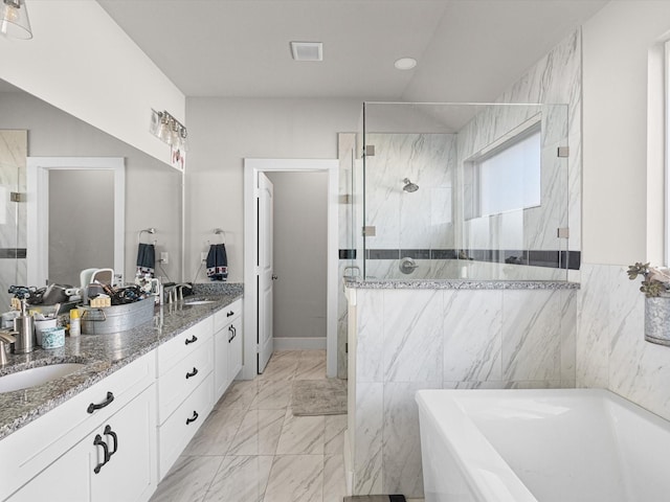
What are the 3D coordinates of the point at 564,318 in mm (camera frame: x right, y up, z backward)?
(1199, -352, -2055)

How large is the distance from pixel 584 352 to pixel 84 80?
307 cm

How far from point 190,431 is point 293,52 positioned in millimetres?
2650

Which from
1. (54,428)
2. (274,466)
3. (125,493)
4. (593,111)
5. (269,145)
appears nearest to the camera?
(54,428)

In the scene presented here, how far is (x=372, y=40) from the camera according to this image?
2746 mm

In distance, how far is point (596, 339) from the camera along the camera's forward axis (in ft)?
6.23

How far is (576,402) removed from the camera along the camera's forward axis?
1696mm

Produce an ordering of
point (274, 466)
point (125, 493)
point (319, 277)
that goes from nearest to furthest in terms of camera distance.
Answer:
point (125, 493) < point (274, 466) < point (319, 277)

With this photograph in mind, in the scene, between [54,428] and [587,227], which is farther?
[587,227]

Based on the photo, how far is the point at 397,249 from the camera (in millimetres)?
2164

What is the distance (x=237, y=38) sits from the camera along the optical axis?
2.72 m

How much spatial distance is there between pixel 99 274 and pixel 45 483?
149cm

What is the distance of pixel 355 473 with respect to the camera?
6.63 ft

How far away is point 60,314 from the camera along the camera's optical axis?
2.07 meters

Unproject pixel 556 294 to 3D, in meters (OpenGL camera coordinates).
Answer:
(1.15, -0.23, -2.05)

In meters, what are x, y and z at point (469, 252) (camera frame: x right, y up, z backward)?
(0.75, -0.01, -2.21)

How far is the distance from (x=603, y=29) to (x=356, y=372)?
2003mm

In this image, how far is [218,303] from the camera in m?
3.08

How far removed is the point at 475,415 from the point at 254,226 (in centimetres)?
268

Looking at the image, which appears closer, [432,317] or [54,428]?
[54,428]

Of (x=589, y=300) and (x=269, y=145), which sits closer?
(x=589, y=300)

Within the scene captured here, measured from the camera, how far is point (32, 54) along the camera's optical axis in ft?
5.99

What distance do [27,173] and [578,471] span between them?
2697 mm
